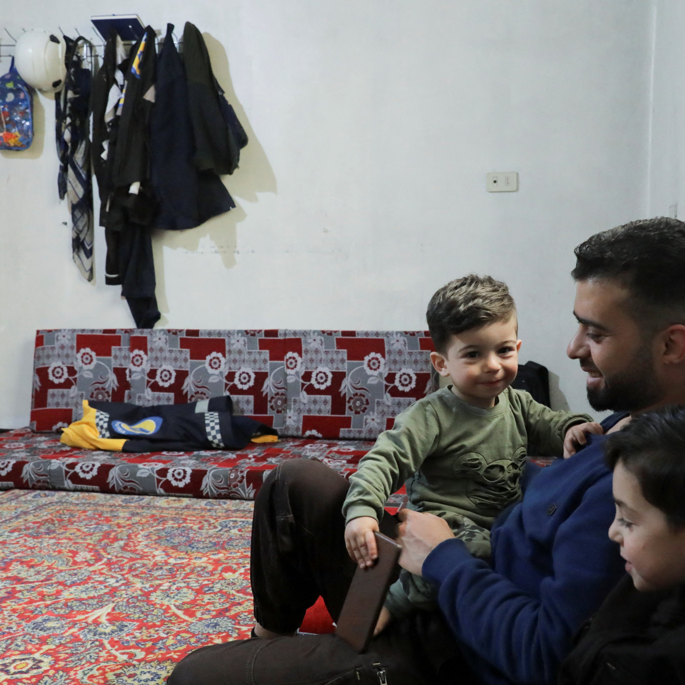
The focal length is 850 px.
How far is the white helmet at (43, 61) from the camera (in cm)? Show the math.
Edges: (44, 30), (44, 92)
Actual size ≈ 29.9 cm
Size in the image = 92 − 30 = 62 px
Distance from the camera = focal length × actual size / size in the image = 850 × 29.9 / 62 = 409.9 cm
